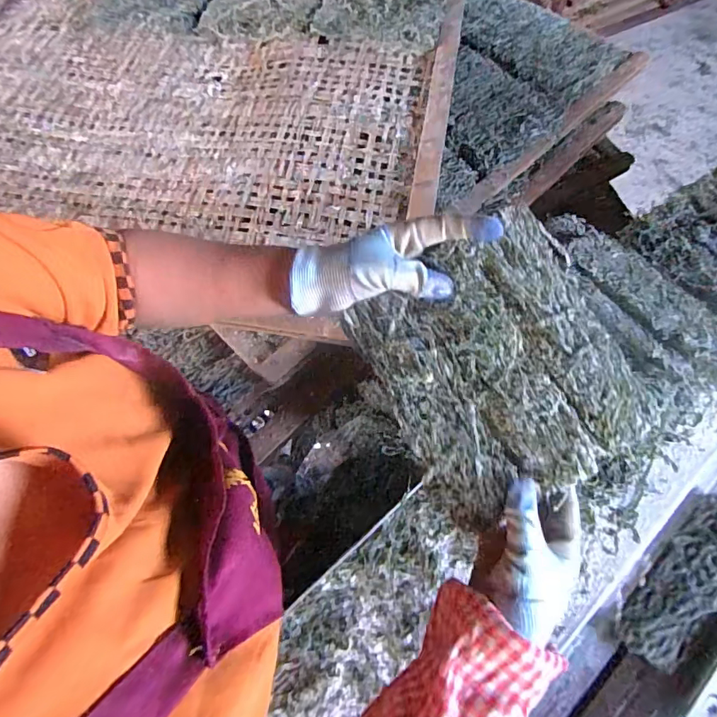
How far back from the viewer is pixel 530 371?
1.205ft

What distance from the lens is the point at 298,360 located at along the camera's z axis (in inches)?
24.78

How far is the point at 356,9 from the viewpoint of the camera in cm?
79.0

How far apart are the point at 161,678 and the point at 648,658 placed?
1.681 feet

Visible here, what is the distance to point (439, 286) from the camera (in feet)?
1.163

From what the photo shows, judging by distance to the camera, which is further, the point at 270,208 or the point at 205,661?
the point at 270,208

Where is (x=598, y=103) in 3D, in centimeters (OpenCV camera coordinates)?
(46.5, -49.8, 84.9)

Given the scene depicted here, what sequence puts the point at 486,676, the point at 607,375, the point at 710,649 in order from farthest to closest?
the point at 710,649, the point at 607,375, the point at 486,676

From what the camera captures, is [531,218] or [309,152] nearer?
[531,218]

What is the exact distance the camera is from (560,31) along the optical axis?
89.3 cm

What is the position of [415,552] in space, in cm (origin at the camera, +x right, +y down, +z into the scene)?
(6.5, 21.1, 52.6)

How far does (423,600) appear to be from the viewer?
510 millimetres

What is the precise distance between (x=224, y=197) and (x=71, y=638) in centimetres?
58.1

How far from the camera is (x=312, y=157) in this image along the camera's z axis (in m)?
0.676

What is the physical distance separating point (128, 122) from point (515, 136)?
654mm

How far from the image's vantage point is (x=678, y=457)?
56.7 cm

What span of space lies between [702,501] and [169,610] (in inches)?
24.12

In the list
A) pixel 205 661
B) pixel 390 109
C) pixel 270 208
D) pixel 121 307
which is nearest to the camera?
pixel 205 661

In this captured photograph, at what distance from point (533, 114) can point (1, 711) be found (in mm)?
936

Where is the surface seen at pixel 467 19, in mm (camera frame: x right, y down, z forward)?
(224, -694, 893)

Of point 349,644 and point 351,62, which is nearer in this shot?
point 349,644

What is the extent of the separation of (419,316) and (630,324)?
28.0 cm

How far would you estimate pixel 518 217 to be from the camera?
37.0 cm
